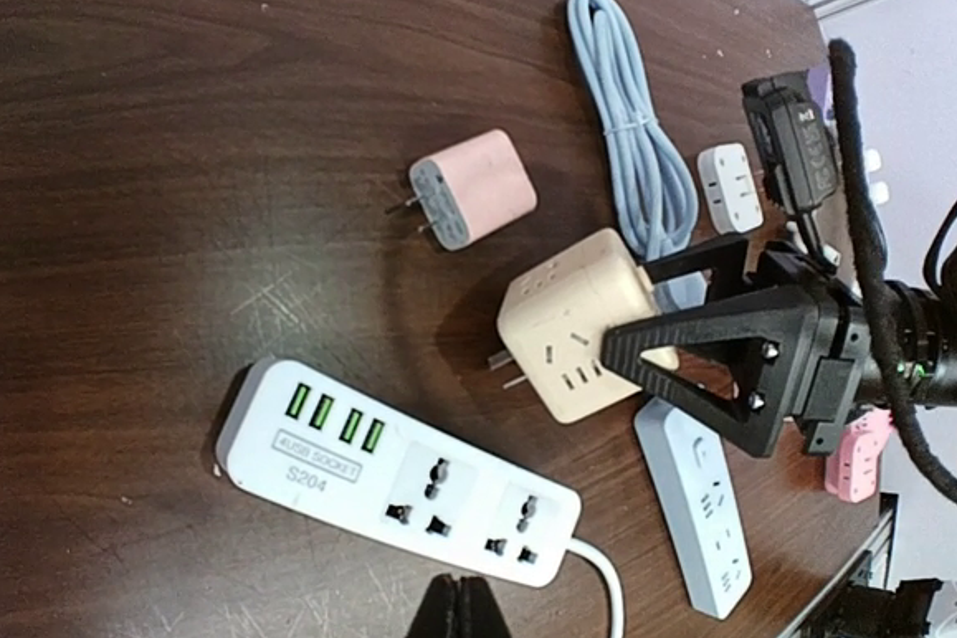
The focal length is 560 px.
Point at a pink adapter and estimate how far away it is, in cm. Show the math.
Location: (475, 187)
Opposite edges: (425, 211), (521, 163)
Size in the image = √((521 - 425)² + (211 - 163)²) = 107 px
Physical size ≈ 4.9 cm
Depth = focal length · physical size / size in the image = 560 · 4.9 / 107 = 25.6 cm
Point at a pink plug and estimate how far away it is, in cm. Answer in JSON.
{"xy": [853, 483], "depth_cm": 40.7}
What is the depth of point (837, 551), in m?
0.481
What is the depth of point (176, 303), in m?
0.195
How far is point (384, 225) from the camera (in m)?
0.242
